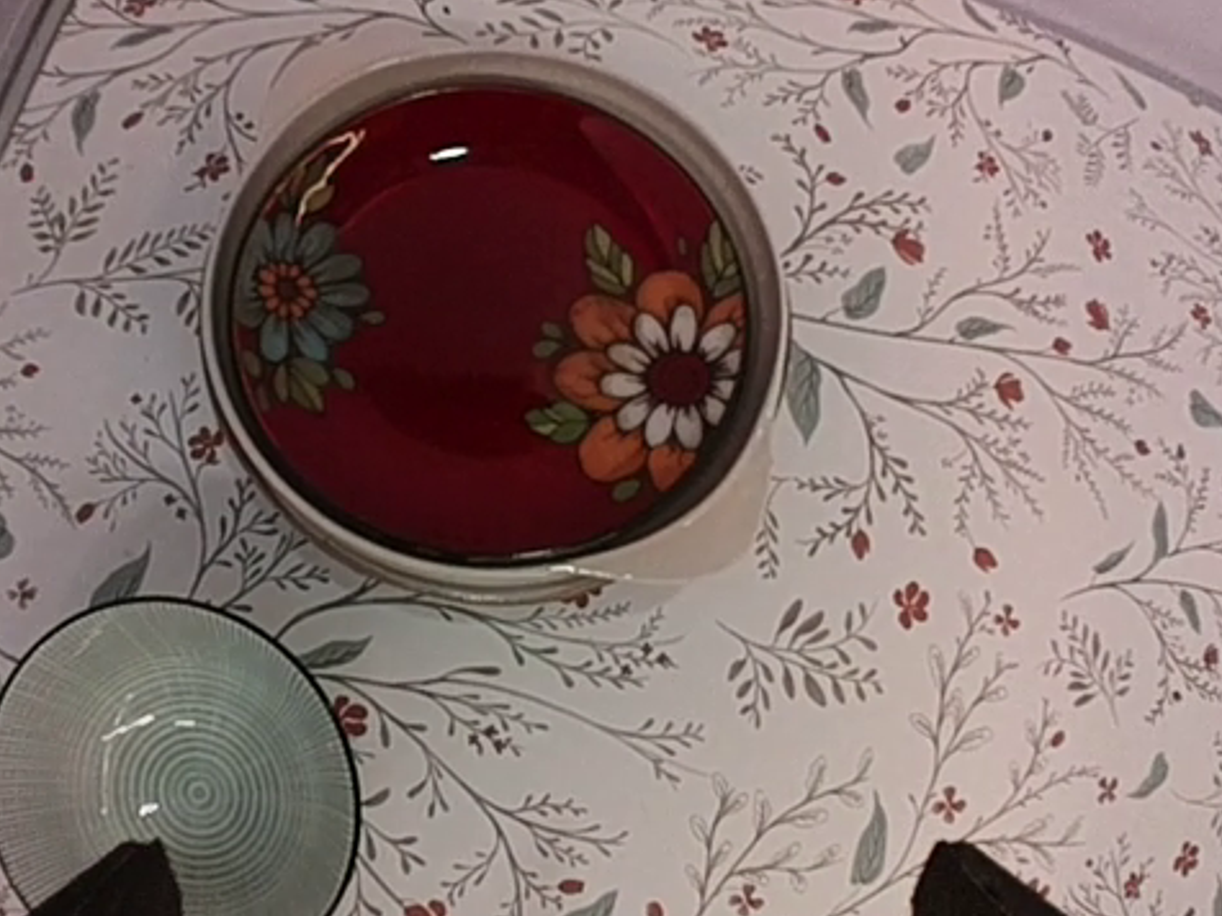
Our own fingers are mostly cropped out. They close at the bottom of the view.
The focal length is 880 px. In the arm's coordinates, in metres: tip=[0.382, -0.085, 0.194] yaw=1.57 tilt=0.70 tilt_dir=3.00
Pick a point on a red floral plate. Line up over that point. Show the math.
Red floral plate: pixel (484, 304)
Going straight down, the gripper lands at: (479, 755)
Error right in the picture: about 0.000 m
Error up in the picture: about 0.139 m
Picture right, in the arm's axes = (cos(yaw), sin(yaw)) = (cos(1.57), sin(1.57)) = (0.001, 1.000)
Picture up, in the arm's axes = (-sin(yaw), cos(yaw)) = (-1.000, 0.001)
Move = error right * picture right + error up * picture up = 0.000 * (0.001, 1.000) + 0.139 * (-1.000, 0.001) = (-0.139, 0.000) m
Goal = tip + move = (0.382, -0.085) + (-0.139, 0.000) = (0.243, -0.085) m
Distance to move = sqrt((-0.139)^2 + 0.000^2) = 0.139 m
Lined up before moving (within 0.02 m)? 0.139 >= 0.02, so no
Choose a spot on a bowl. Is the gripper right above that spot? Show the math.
Bowl: pixel (153, 721)
Going straight down, the gripper lands at: (479, 755)
Error right in the picture: about -0.105 m
Error up in the picture: about 0.008 m
Picture right, in the arm's axes = (cos(yaw), sin(yaw)) = (cos(1.57), sin(1.57)) = (0.001, 1.000)
Picture up, in the arm's axes = (-sin(yaw), cos(yaw)) = (-1.000, 0.001)
Move = error right * picture right + error up * picture up = -0.105 * (0.001, 1.000) + 0.008 * (-1.000, 0.001) = (-0.008, -0.105) m
Goal = tip + move = (0.382, -0.085) + (-0.008, -0.105) = (0.374, -0.190) m
Distance to move = sqrt((-0.008)^2 + (-0.105)^2) = 0.105 m
Lined up (within 0.02 m)? 0.105 >= 0.02, so no
